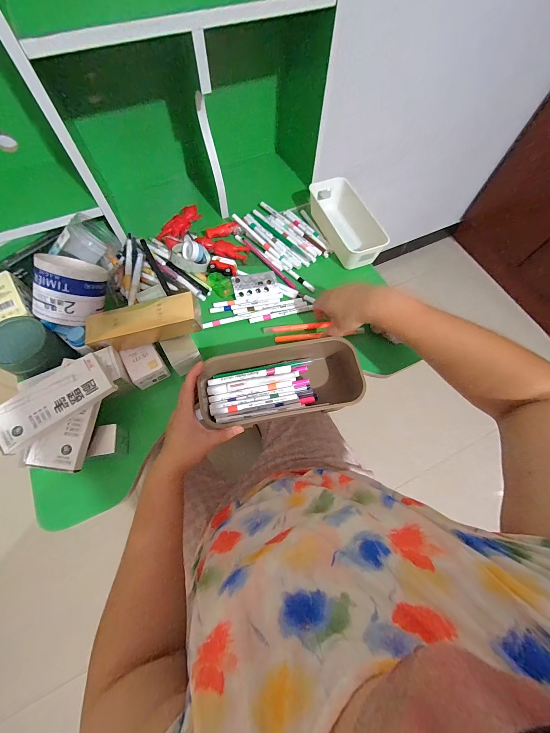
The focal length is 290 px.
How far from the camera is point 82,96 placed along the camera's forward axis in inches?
21.03

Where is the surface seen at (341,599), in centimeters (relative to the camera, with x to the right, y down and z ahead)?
(5.8, 20.3, 25.1)

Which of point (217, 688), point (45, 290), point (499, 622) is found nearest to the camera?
point (499, 622)

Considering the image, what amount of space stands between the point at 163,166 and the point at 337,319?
567mm

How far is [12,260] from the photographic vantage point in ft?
1.64

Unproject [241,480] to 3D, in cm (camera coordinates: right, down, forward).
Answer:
(-6.7, 23.1, 58.1)

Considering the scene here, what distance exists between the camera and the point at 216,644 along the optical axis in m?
0.25

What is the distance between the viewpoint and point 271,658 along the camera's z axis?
8.67 inches

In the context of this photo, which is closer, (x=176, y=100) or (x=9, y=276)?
(x=9, y=276)

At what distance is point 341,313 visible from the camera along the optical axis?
43.1 centimetres

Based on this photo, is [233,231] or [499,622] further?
[233,231]

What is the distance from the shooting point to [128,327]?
0.45 metres

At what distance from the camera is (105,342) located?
450 mm

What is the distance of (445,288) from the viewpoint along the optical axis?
4.546 feet

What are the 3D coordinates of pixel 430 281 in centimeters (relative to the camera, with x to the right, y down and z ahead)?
(76.0, -41.8, 140.5)

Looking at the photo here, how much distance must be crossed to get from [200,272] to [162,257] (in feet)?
0.25

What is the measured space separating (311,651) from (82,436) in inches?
14.25

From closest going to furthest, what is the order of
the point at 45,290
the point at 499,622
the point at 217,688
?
the point at 499,622
the point at 217,688
the point at 45,290

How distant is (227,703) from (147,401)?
14.81 inches

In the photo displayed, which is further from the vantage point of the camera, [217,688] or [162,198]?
[162,198]

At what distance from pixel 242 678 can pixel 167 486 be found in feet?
0.74

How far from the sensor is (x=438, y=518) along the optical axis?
0.30 m

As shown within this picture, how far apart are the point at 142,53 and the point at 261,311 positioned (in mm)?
520
